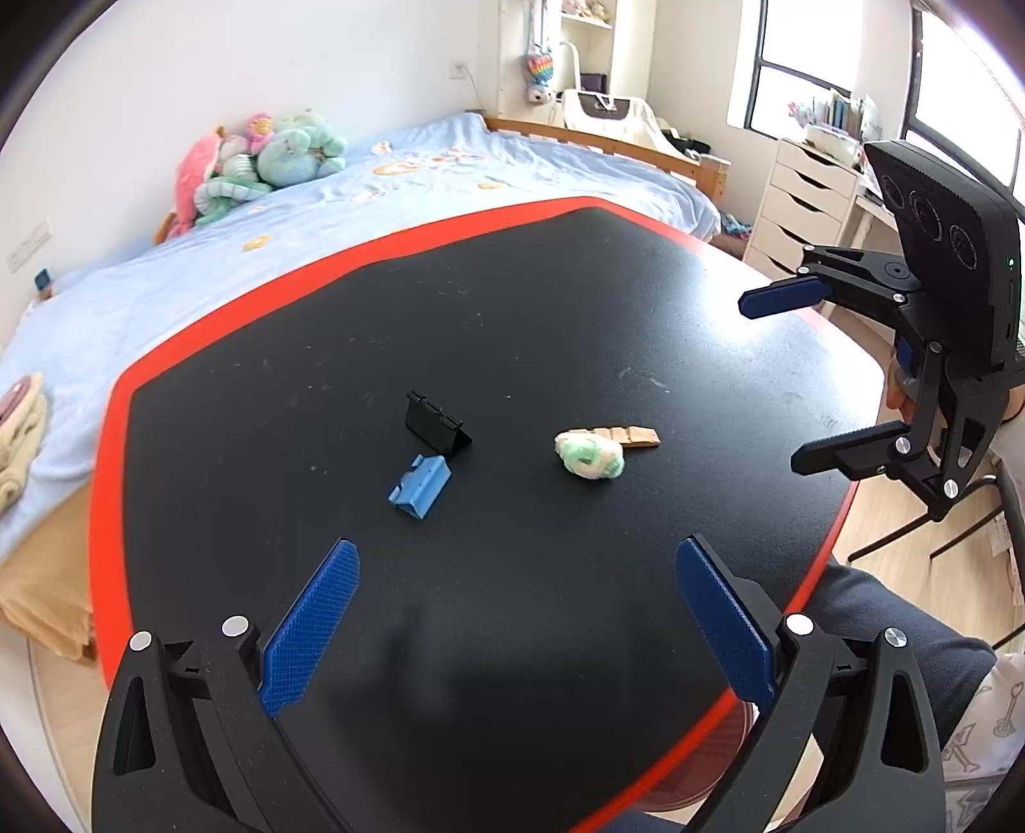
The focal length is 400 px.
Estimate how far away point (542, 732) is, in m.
0.130
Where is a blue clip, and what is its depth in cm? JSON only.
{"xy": [419, 487], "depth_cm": 18.9}
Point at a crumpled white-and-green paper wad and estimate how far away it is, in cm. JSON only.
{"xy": [589, 453], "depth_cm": 20.2}
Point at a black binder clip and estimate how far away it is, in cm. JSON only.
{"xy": [437, 427], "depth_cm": 21.2}
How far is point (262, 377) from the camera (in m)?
0.257
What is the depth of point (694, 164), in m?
0.757
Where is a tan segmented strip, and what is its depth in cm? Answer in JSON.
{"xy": [634, 437], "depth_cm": 22.4}
